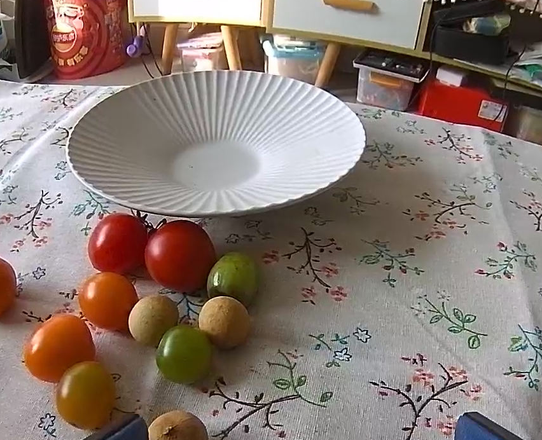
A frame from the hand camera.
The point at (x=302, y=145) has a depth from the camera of 34.7 cm.
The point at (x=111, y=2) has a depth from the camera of 126.8 cm.
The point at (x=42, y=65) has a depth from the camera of 137.2 cm.
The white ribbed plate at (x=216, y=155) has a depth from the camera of 35.8 cm.
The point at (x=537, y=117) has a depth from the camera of 110.1 cm.
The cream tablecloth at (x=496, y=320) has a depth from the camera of 24.0 cm.
